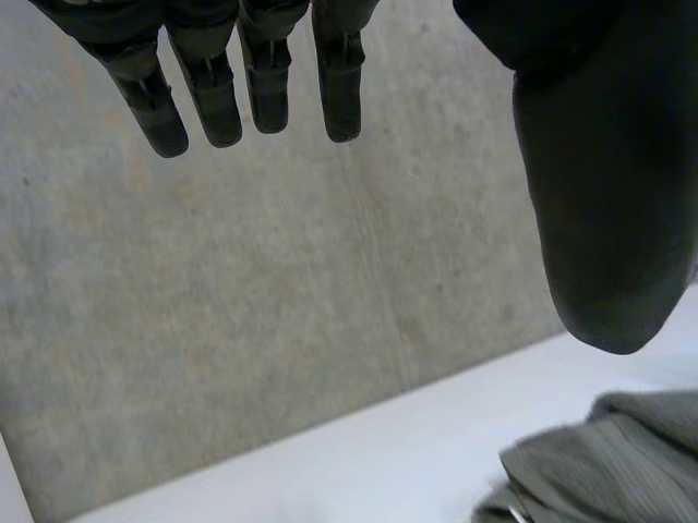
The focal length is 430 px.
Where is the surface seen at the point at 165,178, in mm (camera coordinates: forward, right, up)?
(620, -269, 127)

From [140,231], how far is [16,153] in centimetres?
18.6

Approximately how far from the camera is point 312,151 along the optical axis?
669mm

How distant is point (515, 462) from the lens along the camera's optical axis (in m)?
0.381

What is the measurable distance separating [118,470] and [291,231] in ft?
1.421

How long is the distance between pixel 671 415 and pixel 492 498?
0.170 meters

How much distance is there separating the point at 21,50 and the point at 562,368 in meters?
0.903

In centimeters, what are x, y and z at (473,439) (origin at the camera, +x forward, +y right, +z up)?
(54.4, 15.8, -22.3)

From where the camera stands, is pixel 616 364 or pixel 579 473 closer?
pixel 579 473

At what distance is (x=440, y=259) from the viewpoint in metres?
0.725

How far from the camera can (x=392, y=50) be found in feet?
2.270

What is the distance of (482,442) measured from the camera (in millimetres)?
533

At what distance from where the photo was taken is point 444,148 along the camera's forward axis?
719 mm

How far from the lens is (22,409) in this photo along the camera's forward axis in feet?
1.930

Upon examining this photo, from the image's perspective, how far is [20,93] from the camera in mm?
575

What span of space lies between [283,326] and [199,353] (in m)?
0.130

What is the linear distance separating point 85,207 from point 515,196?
2.238 feet

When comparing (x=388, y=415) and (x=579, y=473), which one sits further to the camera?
(x=388, y=415)

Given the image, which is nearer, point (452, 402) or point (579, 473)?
point (579, 473)

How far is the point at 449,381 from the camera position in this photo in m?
0.715

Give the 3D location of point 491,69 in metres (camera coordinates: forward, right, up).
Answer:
(0.733, 0.243, 0.338)
